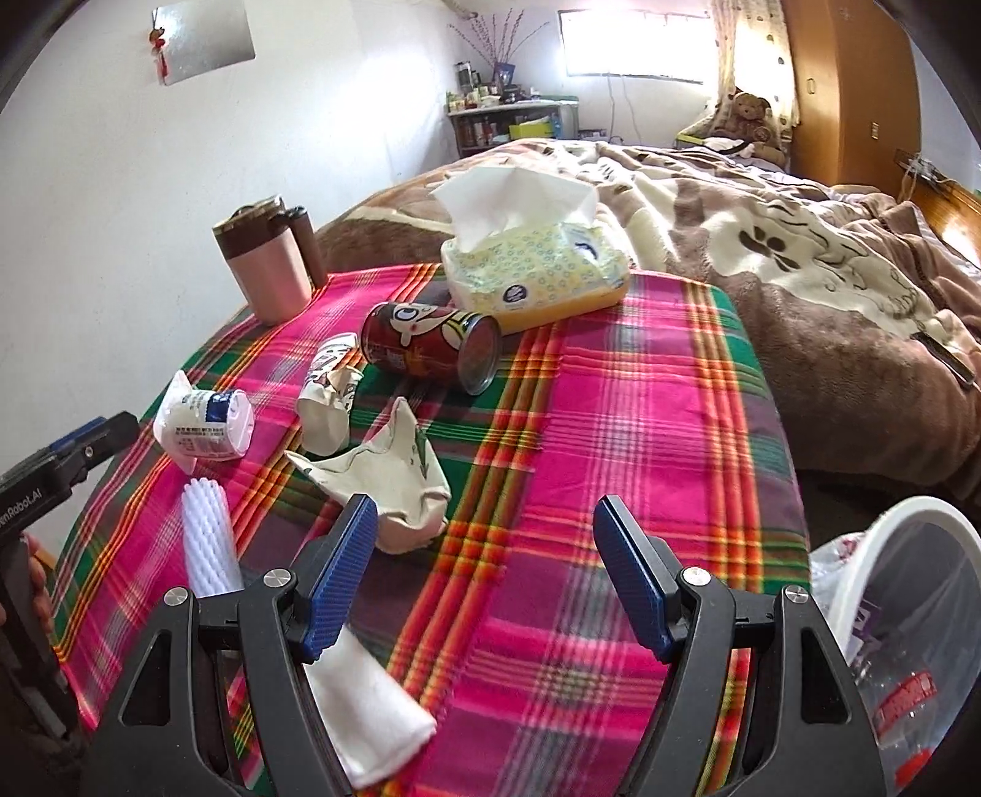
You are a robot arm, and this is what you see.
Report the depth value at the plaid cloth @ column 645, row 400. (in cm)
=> About 21 cm from the camera.
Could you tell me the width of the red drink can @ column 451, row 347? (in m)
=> I'd estimate 0.05 m.
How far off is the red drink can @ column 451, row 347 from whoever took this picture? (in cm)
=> I'd estimate 21 cm.
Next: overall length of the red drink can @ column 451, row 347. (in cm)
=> I make the red drink can @ column 451, row 347 about 9 cm.
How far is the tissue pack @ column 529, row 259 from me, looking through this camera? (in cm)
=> Depth: 25 cm.
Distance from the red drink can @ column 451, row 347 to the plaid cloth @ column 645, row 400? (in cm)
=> About 12 cm, straight-line.
